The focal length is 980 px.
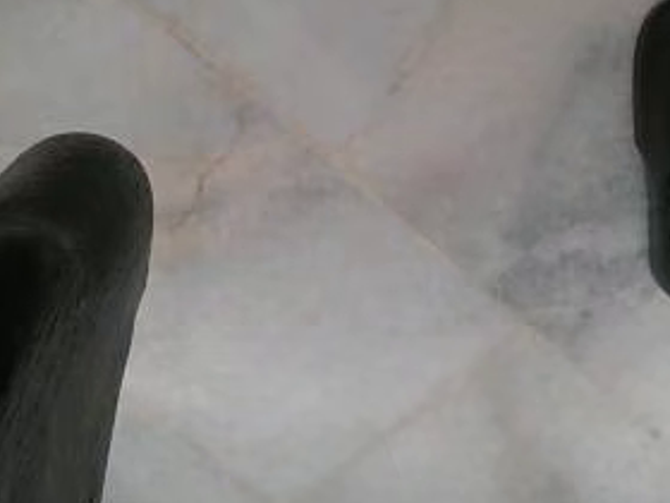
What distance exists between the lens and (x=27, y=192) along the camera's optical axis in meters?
0.086

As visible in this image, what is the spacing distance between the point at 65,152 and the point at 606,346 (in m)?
0.570

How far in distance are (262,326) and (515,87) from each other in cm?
23.3

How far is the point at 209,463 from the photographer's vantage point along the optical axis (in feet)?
2.304

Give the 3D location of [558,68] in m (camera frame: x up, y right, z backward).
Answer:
(0.114, 0.139, -0.589)

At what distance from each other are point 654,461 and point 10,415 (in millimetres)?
626

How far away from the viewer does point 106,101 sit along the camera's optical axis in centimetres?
65.2

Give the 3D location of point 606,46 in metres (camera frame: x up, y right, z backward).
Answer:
(0.126, 0.167, -0.580)

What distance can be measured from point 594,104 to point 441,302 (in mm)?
162

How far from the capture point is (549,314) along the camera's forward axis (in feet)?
2.061

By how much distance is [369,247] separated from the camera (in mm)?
640

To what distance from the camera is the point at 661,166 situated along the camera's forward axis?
569mm

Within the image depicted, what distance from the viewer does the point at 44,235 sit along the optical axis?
0.081 metres

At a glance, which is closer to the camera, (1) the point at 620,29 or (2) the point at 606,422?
(1) the point at 620,29

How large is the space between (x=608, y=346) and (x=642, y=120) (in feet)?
0.485

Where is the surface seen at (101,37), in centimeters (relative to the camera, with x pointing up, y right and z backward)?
(14.2, -15.4, -64.1)

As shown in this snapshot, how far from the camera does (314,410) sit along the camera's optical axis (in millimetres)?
677

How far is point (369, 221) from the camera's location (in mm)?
636

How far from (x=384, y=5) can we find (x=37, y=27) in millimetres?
235

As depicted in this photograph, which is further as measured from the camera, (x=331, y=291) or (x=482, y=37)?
(x=331, y=291)

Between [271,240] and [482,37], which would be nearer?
[482,37]
